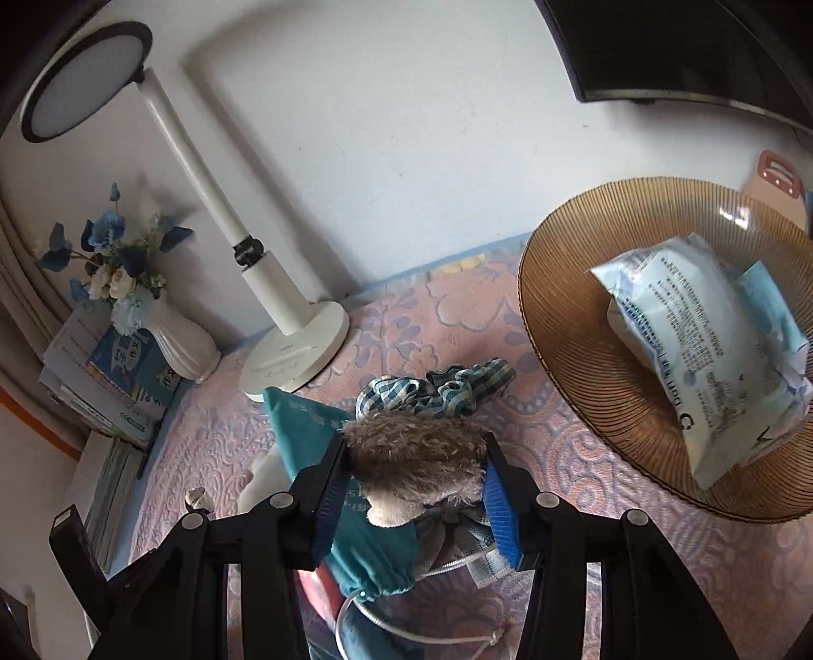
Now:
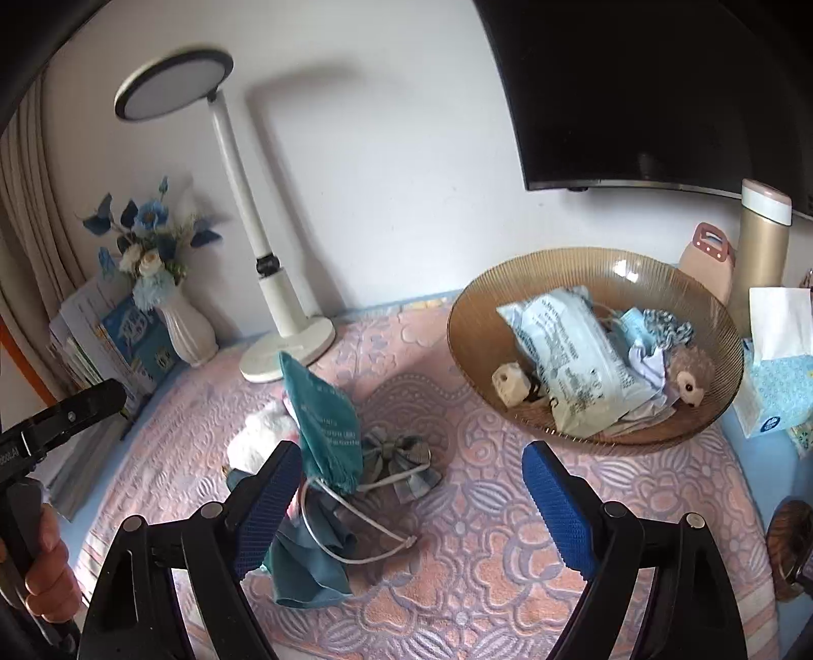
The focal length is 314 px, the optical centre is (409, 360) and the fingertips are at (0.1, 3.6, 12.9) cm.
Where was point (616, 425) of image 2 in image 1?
[753, 449]
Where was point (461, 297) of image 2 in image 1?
[525, 258]
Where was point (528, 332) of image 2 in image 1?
[641, 307]
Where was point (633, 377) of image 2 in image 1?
[776, 379]
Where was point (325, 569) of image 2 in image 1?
out of view
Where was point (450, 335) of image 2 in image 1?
[526, 320]
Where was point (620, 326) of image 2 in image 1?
[748, 292]
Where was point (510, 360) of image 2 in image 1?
[609, 347]
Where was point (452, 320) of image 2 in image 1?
[524, 295]
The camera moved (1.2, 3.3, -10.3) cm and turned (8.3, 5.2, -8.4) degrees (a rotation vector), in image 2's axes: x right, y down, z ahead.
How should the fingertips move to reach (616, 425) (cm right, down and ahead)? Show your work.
Same point in image 1: (753, 449)
Lens distortion: too large to triangulate
Depth: about 18.8 cm
Right of the camera: about 14.9 cm
Down from the camera: about 4.7 cm
From the fingertips = (right, down, depth) - fingertips = (14.9, 4.7, 18.8) - (0.1, 3.6, 12.9) = (14.8, 1.1, 5.9) cm
Would closing now pinch that exact spot? no
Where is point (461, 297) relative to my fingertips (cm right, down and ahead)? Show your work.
Same point in image 1: (525, 258)
Lens distortion: too large to triangulate
Depth: about 28.9 cm
Right of the camera = (x - centre x) * depth / focal length = (461 - 409) * 28.9 / 314 = 4.8 cm
Down from the camera = (y - centre y) * depth / focal length = (297 - 360) * 28.9 / 314 = -5.8 cm
From the fingertips = (right, down, depth) - fingertips = (4.8, -5.8, 28.9) - (0.1, 3.6, 12.9) = (4.7, -9.4, 16.0) cm
Would closing now pinch that exact spot? no
